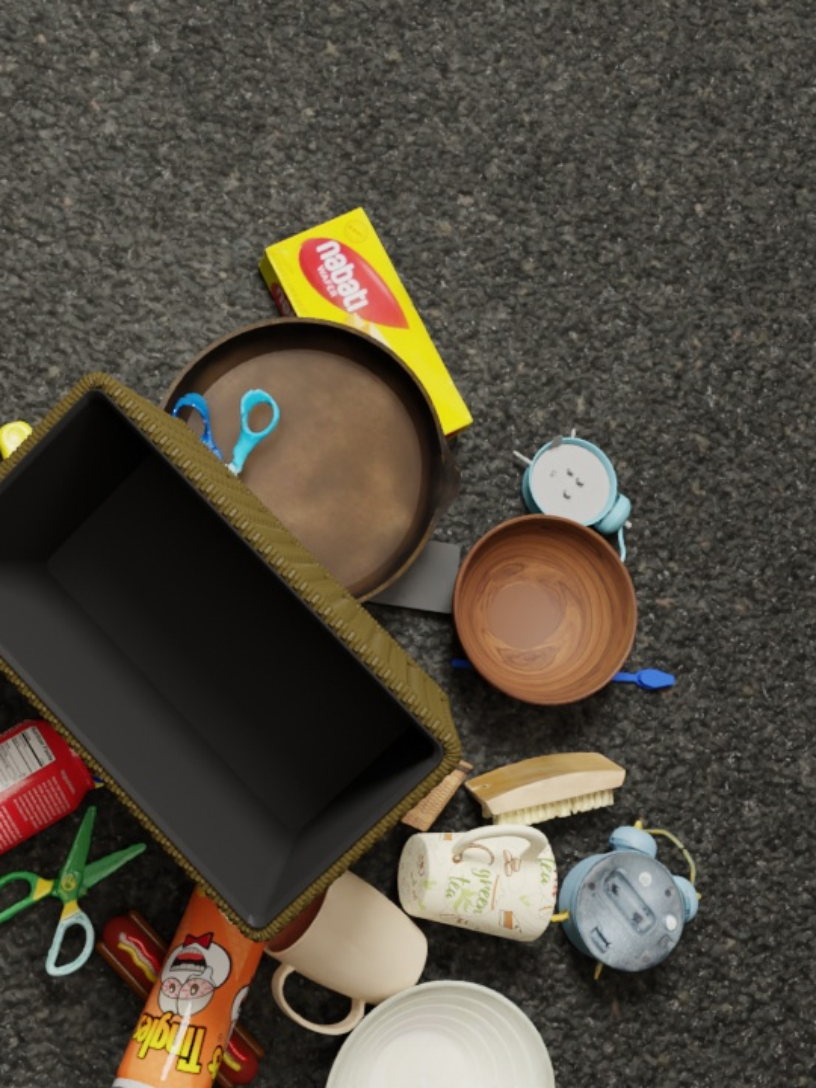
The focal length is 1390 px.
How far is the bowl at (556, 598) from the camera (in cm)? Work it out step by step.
Opposite edges: (544, 515), (544, 706)
Real span across the line of sight ≈ 15.0 cm
Apparent span = 706 - 515 = 191 px
Distance from the camera = focal length * real span / apparent span = 1390 * 15.0 / 191 = 109.2 cm
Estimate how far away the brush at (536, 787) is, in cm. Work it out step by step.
Opposite edges: (478, 804), (623, 768)
Real span across the line of sight ≈ 11.7 cm
Apparent span = sqrt((623 - 478)^2 + (804 - 768)^2) = 149 px
Distance from the camera = focal length * real span / apparent span = 1390 * 11.7 / 149 = 109.1 cm
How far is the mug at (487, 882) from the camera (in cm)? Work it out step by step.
Opposite edges: (397, 882), (557, 882)
Real span across the line of sight ≈ 11.8 cm
Apparent span = 557 - 397 = 160 px
Distance from the camera = focal length * real span / apparent span = 1390 * 11.8 / 160 = 102.5 cm
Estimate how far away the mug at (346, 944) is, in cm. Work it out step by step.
Opposite edges: (398, 906), (290, 1019)
Real span across the line of sight ≈ 11.4 cm
Apparent span = sqrt((398 - 290)^2 + (1019 - 906)^2) = 156 px
Distance from the camera = focal length * real span / apparent span = 1390 * 11.4 / 156 = 101.6 cm
